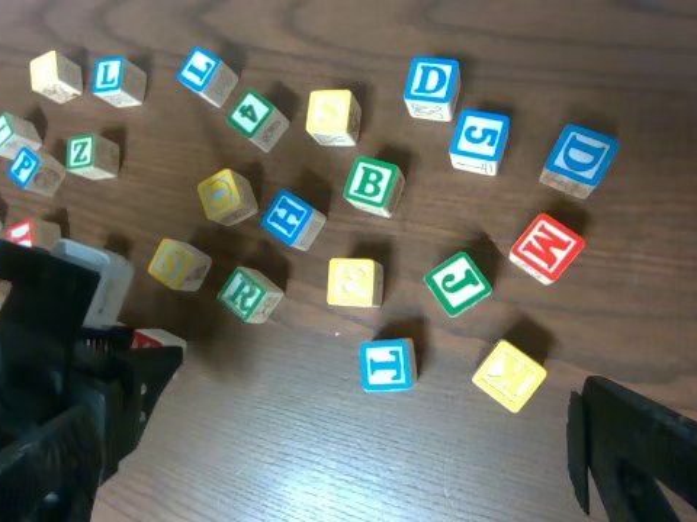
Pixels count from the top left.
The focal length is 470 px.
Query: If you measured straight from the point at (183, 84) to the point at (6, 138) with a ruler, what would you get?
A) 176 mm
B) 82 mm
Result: A)
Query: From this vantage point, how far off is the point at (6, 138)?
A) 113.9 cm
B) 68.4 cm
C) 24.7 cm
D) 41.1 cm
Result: D)
